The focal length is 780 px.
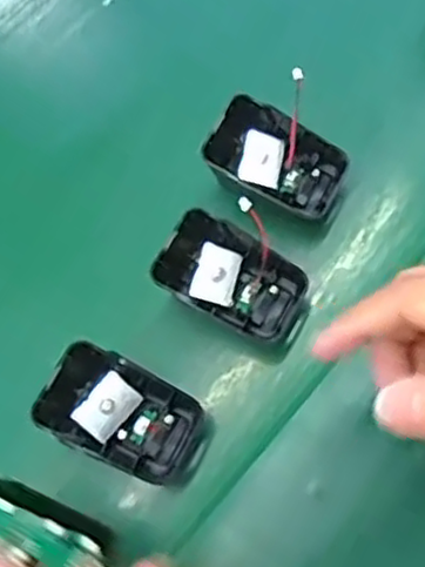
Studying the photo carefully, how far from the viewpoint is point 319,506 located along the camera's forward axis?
0.352 m

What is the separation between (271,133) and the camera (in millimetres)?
409

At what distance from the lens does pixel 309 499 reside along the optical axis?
0.354m

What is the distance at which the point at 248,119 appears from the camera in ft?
1.326

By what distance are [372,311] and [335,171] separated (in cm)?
14.6

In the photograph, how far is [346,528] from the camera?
347mm

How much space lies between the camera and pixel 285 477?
0.358 m

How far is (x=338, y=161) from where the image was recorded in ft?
1.316

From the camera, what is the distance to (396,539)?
0.342 m

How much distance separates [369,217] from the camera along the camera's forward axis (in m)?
0.403

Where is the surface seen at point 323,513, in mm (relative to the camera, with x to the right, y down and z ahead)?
(51, 104, 351)

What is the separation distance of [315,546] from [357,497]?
29 millimetres

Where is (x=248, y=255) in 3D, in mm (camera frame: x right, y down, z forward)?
(19, -14, 389)

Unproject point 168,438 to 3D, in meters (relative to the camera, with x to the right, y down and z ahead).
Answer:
(-0.020, 0.073, 0.377)
